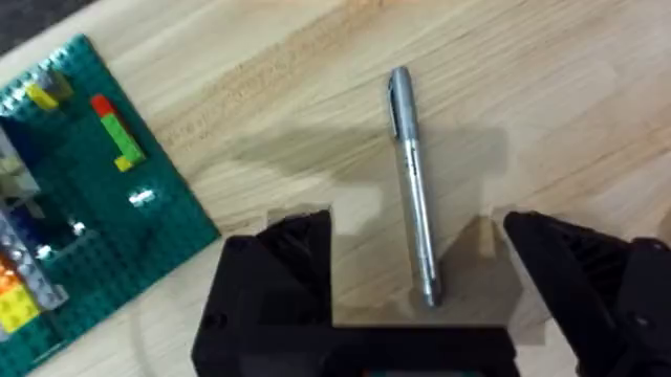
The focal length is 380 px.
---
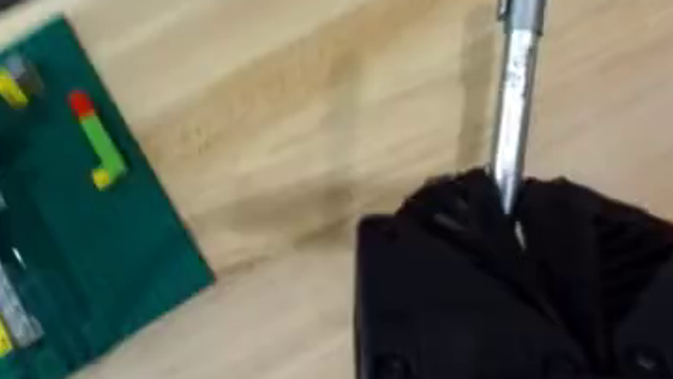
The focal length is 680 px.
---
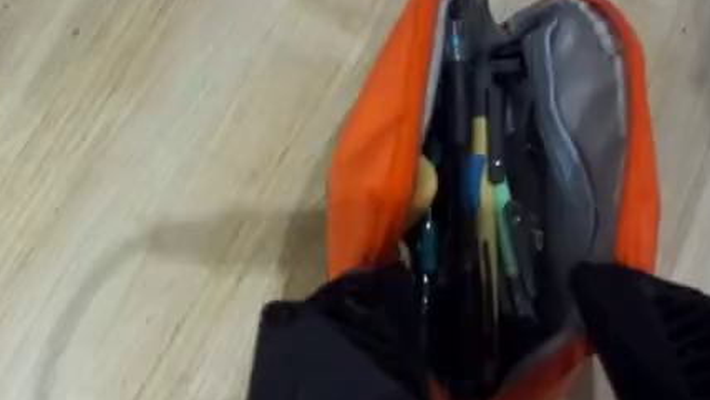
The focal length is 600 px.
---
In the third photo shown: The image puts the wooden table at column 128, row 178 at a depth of 28.7cm.
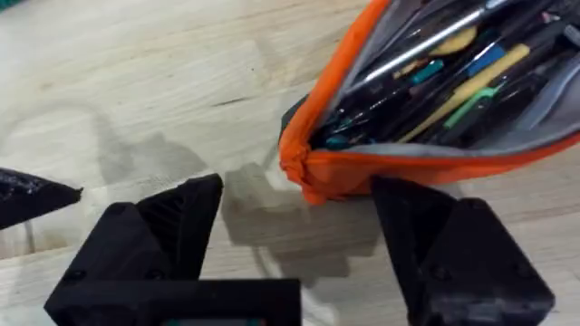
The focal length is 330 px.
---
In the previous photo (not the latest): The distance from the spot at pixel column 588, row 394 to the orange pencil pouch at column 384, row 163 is 15.7cm.
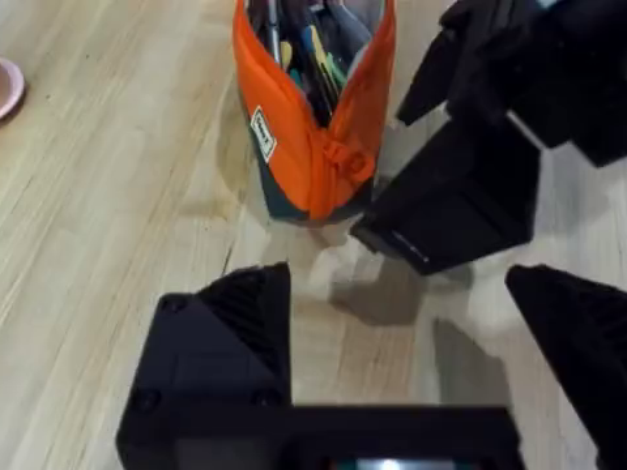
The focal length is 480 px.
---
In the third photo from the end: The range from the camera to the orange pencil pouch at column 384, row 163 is 20.5cm.
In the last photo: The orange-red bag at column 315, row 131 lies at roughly 28.7cm from the camera.
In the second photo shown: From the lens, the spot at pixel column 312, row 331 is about 31.8cm away.
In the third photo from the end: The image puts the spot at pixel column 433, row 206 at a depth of 25.0cm.
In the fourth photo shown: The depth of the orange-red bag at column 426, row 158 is 18.5cm.
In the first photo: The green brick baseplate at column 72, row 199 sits 23.5cm from the camera.
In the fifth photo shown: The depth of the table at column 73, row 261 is 33.4cm.
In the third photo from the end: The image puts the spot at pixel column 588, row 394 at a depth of 27.4cm.
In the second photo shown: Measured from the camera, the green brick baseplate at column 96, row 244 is 32.7cm away.
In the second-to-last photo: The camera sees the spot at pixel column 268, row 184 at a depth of 26.8cm.
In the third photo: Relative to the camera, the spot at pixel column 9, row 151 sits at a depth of 28.8cm.
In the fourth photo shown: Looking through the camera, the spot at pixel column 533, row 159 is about 14.9cm away.
